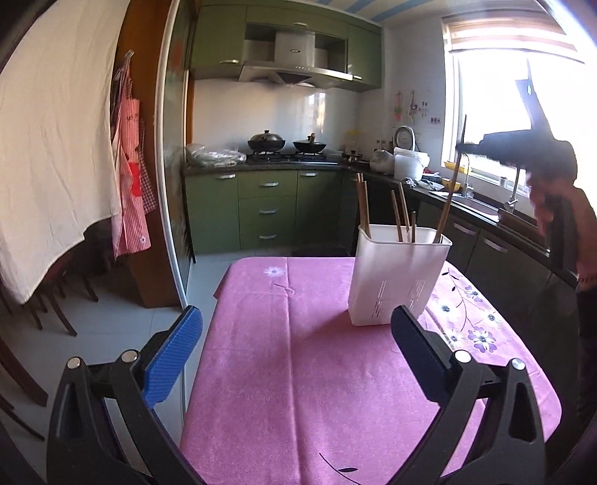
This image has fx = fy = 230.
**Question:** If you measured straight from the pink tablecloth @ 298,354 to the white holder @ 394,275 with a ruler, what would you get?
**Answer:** It's about 7.0 inches.

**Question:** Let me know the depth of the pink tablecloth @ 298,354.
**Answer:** I'd estimate 11.9 inches.

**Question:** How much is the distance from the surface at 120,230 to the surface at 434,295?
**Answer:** approx 48.6 inches

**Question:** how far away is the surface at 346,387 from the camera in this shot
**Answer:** The depth is 9.9 inches.

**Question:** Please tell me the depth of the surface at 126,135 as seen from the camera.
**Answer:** The surface at 126,135 sits about 30.2 inches away.

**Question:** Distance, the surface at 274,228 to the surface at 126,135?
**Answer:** 52.9 inches

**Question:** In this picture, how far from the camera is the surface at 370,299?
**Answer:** That's 12.9 inches.

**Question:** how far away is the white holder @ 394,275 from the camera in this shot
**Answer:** Maybe 12.0 inches.

